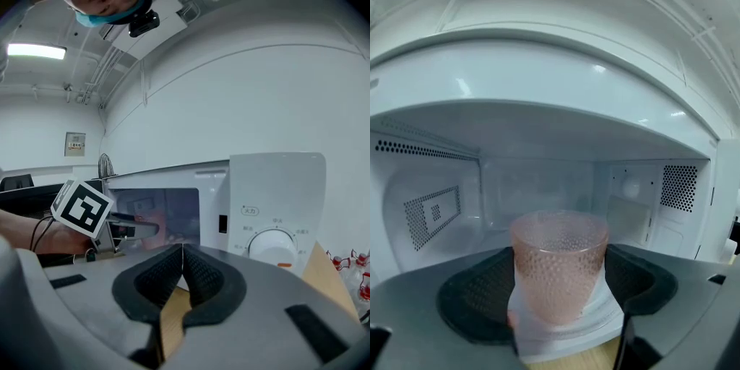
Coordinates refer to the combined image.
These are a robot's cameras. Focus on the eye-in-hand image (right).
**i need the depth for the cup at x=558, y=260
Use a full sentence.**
The camera sees the cup at x=558, y=260 at a depth of 2.6 inches.

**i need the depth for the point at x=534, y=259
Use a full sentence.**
The camera sees the point at x=534, y=259 at a depth of 2.7 inches.

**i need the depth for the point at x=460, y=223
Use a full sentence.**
The camera sees the point at x=460, y=223 at a depth of 8.1 inches.

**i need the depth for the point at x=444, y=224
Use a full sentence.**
The camera sees the point at x=444, y=224 at a depth of 6.1 inches.

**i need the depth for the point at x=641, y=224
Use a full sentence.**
The camera sees the point at x=641, y=224 at a depth of 7.4 inches.

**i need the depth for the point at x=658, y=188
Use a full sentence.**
The camera sees the point at x=658, y=188 at a depth of 6.3 inches.

